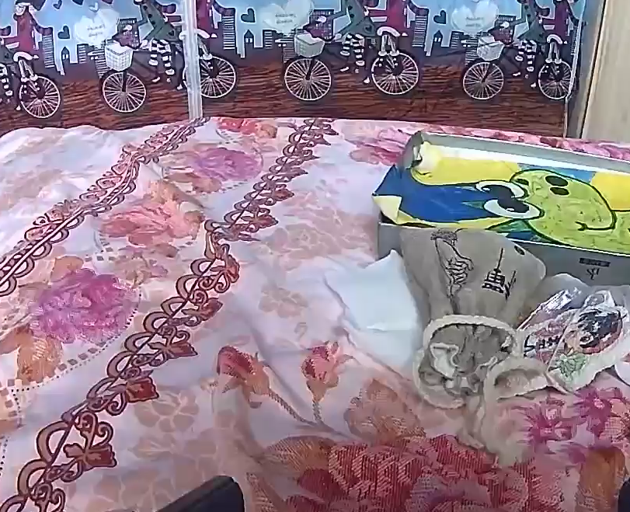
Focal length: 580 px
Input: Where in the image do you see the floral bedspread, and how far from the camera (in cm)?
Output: (35, 311), 37.9 centimetres
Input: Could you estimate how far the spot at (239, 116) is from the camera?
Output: Around 115.2 centimetres
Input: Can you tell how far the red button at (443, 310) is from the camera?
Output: Not in frame
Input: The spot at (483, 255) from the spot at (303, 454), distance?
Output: Around 19.9 centimetres
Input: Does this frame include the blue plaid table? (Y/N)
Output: N
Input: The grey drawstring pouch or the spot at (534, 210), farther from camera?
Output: The spot at (534, 210)
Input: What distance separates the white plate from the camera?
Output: Not visible
